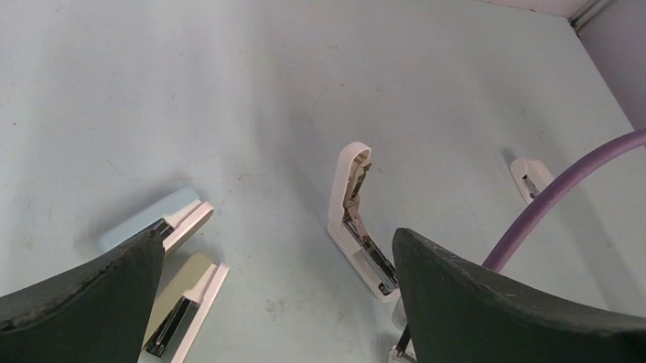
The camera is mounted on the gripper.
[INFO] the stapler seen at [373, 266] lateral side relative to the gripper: right
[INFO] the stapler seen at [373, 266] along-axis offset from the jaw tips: 11 centimetres
